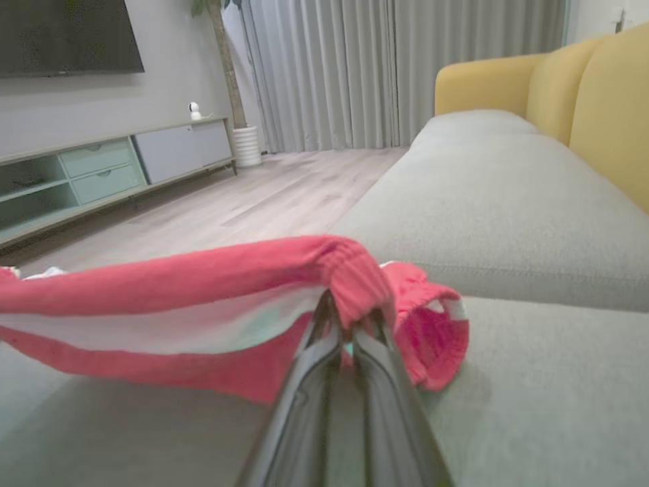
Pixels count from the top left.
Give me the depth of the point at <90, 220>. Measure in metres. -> 2.321 m
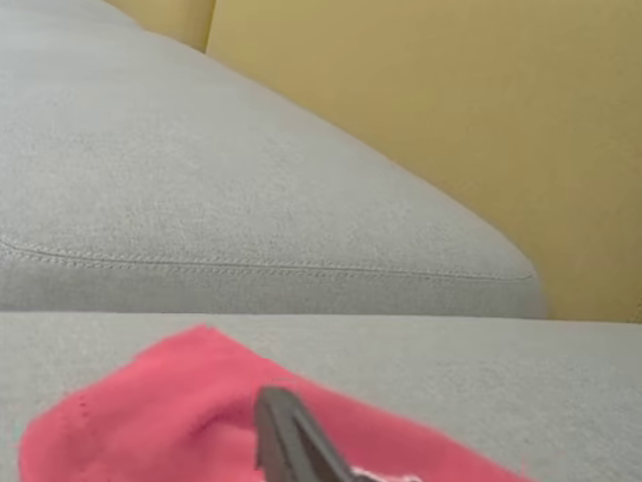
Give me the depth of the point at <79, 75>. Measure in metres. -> 0.812 m
